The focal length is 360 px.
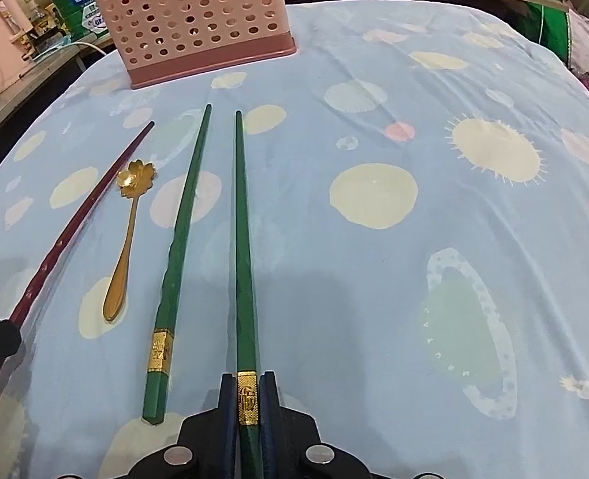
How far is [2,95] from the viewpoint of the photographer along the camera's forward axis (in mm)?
541

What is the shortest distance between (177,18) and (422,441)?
14.94 inches

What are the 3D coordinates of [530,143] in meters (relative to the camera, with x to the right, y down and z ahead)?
(0.157, -0.069, 0.194)

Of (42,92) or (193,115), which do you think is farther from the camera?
(42,92)

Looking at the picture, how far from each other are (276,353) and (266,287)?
0.032 meters

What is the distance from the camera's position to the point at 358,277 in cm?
15.0

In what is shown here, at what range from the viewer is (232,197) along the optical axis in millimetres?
195

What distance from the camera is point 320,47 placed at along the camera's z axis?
32.8 cm

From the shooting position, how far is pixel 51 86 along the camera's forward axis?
0.554 metres

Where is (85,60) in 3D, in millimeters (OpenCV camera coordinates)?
(-455, -439, 652)

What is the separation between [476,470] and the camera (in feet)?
0.301

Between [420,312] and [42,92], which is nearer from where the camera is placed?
[420,312]

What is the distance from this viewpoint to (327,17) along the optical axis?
0.413 m

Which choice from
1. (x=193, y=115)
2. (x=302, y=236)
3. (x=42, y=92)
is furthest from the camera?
(x=42, y=92)

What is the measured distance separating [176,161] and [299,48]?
196 mm

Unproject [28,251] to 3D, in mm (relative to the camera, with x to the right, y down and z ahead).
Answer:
(-187, 1, 204)

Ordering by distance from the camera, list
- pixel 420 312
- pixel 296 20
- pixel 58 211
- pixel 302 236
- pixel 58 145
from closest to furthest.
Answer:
pixel 420 312
pixel 302 236
pixel 58 211
pixel 58 145
pixel 296 20

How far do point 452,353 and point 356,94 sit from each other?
19.6 centimetres

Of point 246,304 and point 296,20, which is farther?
point 296,20

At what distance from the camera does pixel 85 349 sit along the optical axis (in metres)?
0.145

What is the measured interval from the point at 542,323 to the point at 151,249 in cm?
19.2

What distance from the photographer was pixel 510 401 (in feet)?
0.345

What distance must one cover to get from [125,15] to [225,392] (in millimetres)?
365
